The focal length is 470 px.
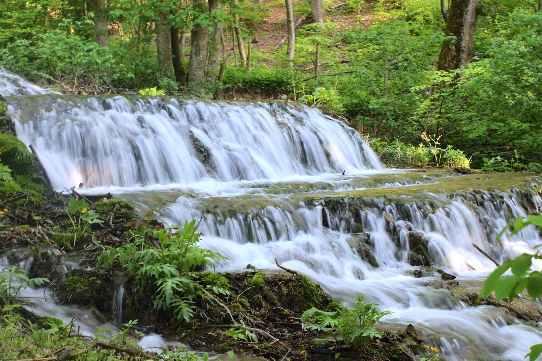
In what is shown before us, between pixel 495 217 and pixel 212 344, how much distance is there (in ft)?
18.2

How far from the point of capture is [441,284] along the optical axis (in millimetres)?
5135

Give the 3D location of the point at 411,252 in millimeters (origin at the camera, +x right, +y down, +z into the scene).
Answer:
(1826, 939, 6080)

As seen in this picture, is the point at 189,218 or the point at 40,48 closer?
the point at 189,218

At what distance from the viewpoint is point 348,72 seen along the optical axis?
50.6 feet

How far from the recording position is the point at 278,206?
6.31 metres

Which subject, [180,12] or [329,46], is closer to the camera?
[180,12]

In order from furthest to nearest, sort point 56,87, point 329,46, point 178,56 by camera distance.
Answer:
point 329,46
point 178,56
point 56,87

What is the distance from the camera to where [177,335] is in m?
3.69

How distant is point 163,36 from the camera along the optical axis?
13.8 metres

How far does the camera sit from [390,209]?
662 centimetres

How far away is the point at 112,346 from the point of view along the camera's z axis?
283cm

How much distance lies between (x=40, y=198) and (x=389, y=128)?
10373 millimetres

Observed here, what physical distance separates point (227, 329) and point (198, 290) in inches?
17.3

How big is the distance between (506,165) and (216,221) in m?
8.83

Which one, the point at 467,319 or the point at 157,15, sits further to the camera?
the point at 157,15

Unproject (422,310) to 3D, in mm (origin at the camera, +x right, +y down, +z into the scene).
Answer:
(1492, 1278, 4596)

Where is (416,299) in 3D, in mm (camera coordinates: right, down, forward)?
(1488, 1220, 4792)

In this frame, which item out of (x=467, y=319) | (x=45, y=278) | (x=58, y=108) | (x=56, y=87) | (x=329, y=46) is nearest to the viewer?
(x=45, y=278)

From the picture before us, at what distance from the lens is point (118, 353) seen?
9.46 feet

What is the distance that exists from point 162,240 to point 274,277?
42.9 inches

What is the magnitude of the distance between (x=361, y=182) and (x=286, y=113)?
3.60m

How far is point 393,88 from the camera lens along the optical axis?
1395cm
